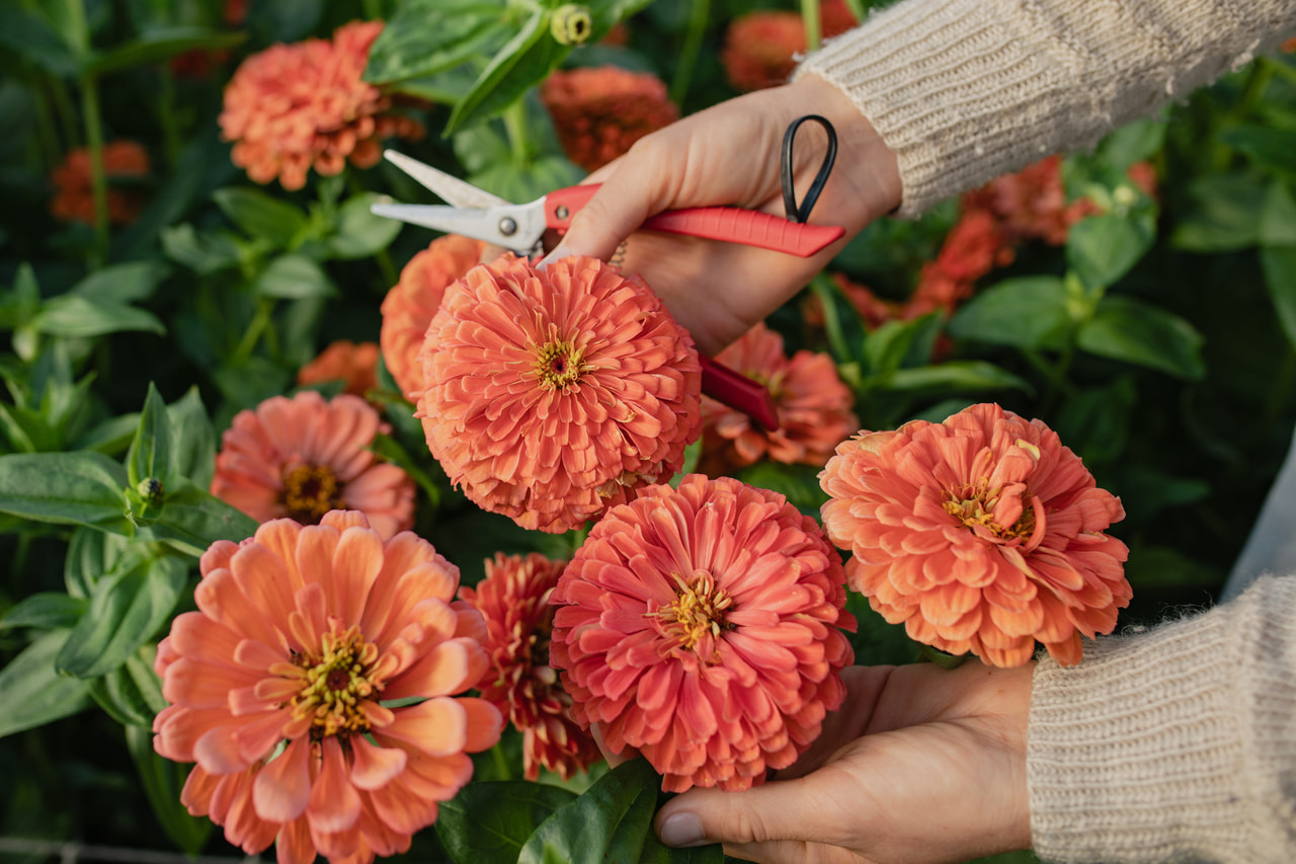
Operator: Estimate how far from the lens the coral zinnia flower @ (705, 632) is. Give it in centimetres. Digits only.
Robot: 39.1
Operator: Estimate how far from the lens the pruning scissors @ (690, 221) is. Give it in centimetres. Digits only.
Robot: 51.3
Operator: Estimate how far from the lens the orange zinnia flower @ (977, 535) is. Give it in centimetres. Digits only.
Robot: 37.9
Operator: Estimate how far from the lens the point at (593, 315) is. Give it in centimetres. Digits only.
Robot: 42.2
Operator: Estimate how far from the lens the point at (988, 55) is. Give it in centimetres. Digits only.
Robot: 55.0
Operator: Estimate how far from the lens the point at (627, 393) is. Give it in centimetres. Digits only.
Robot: 41.1
